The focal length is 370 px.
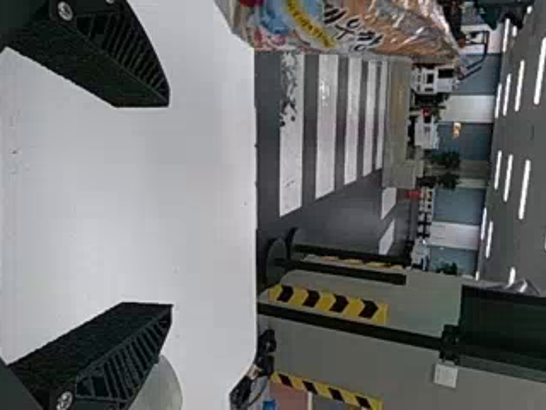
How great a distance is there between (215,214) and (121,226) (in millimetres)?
171

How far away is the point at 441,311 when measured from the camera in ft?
7.156

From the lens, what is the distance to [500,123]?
10763 mm

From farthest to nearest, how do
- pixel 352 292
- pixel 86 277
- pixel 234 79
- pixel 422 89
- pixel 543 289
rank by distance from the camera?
pixel 422 89
pixel 543 289
pixel 352 292
pixel 234 79
pixel 86 277

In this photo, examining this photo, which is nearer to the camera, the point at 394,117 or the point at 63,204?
the point at 63,204

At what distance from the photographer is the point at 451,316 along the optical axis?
2.118 m

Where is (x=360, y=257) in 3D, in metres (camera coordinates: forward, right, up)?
(2.621, 0.635, -0.374)

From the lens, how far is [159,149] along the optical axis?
443 millimetres

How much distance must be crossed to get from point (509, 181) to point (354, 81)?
7.097m

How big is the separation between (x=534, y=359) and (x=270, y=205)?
1634 mm

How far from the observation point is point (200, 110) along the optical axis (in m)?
0.504

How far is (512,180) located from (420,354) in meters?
8.076

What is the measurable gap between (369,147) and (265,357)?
343.1 centimetres

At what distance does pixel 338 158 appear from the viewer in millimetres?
3751

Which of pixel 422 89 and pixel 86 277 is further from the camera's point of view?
pixel 422 89

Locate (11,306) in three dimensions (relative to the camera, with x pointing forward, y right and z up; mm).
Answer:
(314, -208, -81)

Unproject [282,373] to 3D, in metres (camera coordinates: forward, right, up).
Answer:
(2.573, 0.070, -1.167)

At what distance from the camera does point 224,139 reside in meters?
0.560

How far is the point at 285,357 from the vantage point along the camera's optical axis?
255.0 cm

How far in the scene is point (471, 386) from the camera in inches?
80.33

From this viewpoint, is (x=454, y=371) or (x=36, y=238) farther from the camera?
(x=454, y=371)

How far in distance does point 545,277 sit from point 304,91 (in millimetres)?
5091

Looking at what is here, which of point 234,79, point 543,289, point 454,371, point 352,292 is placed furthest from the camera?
point 543,289
